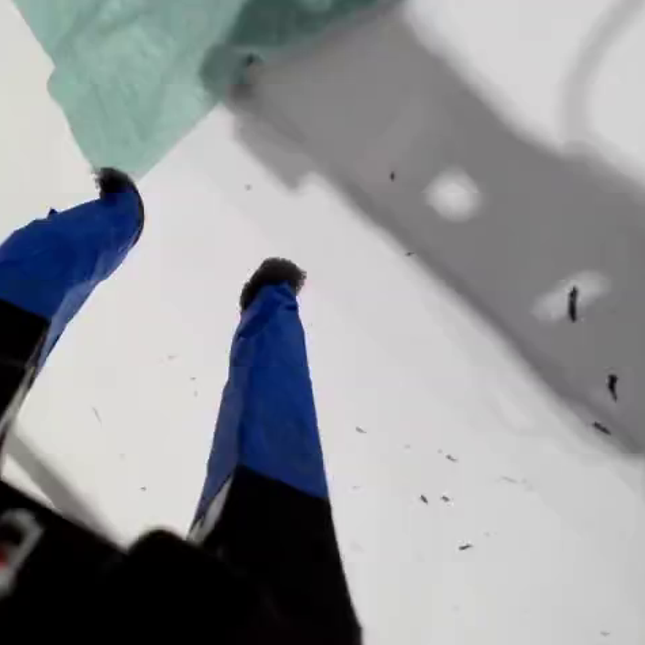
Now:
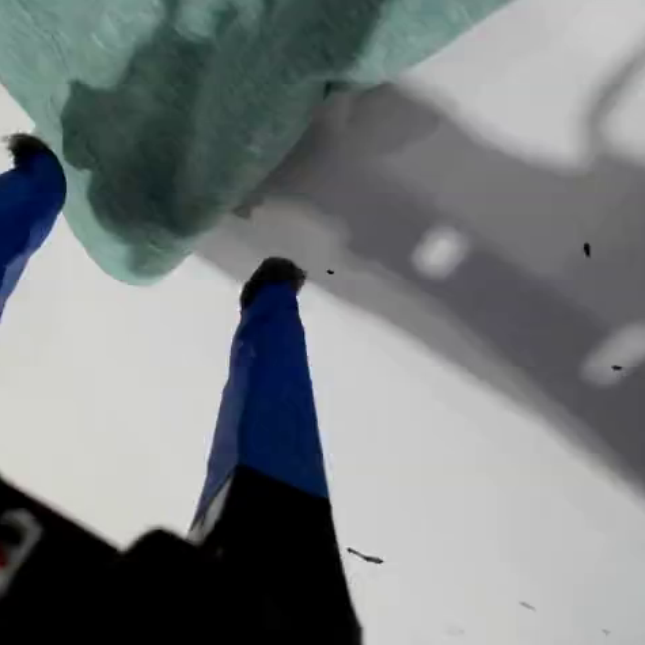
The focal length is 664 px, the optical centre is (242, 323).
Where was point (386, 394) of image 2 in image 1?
[321, 242]
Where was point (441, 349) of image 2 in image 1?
[359, 206]
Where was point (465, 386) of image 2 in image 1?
[371, 233]
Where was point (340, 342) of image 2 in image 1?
[294, 203]
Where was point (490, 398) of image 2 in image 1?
[386, 242]
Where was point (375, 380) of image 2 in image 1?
[315, 231]
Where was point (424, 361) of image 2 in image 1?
[347, 216]
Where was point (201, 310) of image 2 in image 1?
[200, 177]
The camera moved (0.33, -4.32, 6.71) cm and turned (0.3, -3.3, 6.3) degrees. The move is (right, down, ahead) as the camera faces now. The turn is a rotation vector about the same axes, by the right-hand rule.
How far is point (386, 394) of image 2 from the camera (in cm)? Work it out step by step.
Match in image 1: (321, 242)
Lens distortion: small
Without the rotation = (321, 242) rotated by (-0.3, 3.3, -6.3) degrees = (351, 235)
Disparity in y = 235 − 394 = -159 px
Pixels from centre = 235 − 323 = -88 px
Depth = (focal length × move down − pixels from centre × move ahead) / disparity = (664 × (-4.32) − (-88) × 6.71) / (-159) = (-2868.48 − (-590.48)) / (-159) = -2278 / (-159) = 14.3 cm
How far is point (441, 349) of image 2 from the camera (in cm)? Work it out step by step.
Match in image 1: (359, 206)
Lens distortion: small
Without the rotation = (359, 206) rotated by (-0.3, 3.3, -6.3) degrees = (385, 194)
Disparity in y = 194 − 349 = -155 px
Pixels from centre = 194 − 323 = -129 px
Depth = (focal length × move down − pixels from centre × move ahead) / disparity = (664 × (-4.32) − (-129) × 6.71) / (-155) = (-2868.48 − (-865.59)) / (-155) = -2002.89 / (-155) = 12.9 cm
